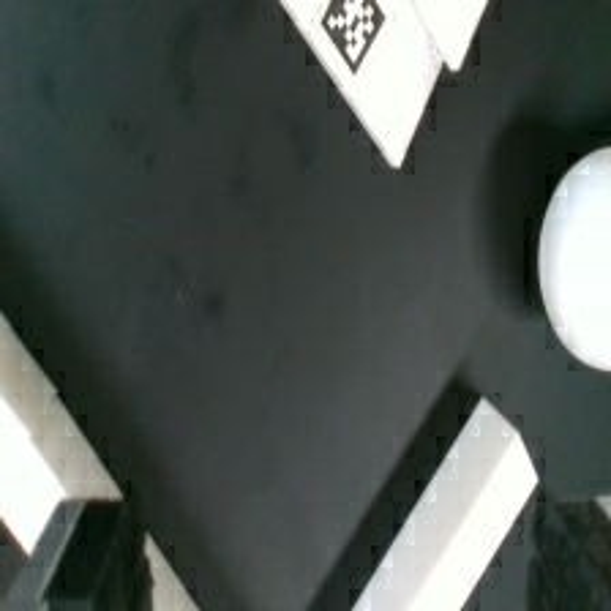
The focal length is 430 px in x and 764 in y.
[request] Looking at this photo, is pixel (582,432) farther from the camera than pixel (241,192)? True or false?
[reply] true
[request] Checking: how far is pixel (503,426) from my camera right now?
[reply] about 0.219 m
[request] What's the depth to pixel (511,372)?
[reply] about 0.242 m
